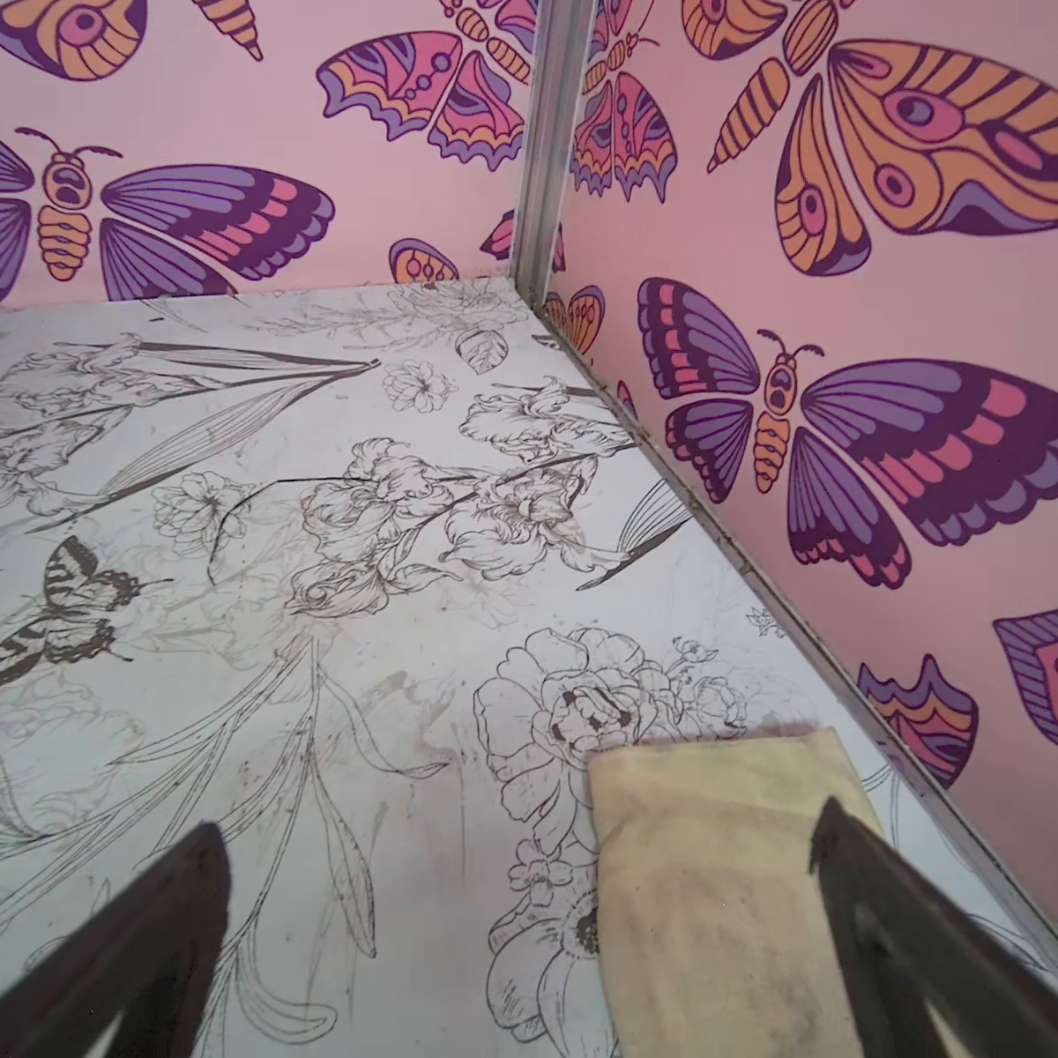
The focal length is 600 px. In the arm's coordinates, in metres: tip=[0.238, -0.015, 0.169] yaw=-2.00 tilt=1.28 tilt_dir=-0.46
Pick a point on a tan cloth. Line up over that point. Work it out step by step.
Tan cloth: pixel (717, 957)
Where the gripper would land: (477, 1041)
Error right in the image ≈ 0.090 m
Error up in the image ≈ 0.025 m
Image right, in the arm's axes = (cos(yaw), sin(yaw)) = (cos(-2.00), sin(-2.00)) = (-0.416, -0.909)
Image up, in the arm's axes = (-sin(yaw), cos(yaw)) = (0.909, -0.416)
Move = error right × image right + error up × image up = 0.090 × (-0.416, -0.909) + 0.025 × (0.909, -0.416) = (-0.015, -0.092) m
Target = tip + move = (0.238, -0.015) + (-0.015, -0.092) = (0.223, -0.107) m
Distance to move = √((-0.015)² + (-0.092)²) = 0.093 m
Lined up before moving (within 0.02 m)? 0.093 ≥ 0.02, so no
